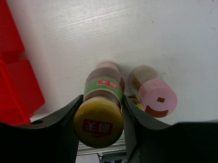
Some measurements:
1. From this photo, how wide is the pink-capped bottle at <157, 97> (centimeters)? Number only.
4
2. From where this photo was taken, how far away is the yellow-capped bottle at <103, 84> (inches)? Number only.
5
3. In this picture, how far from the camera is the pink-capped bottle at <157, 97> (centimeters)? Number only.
18
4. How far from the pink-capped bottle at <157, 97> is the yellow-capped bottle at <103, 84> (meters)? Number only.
0.09
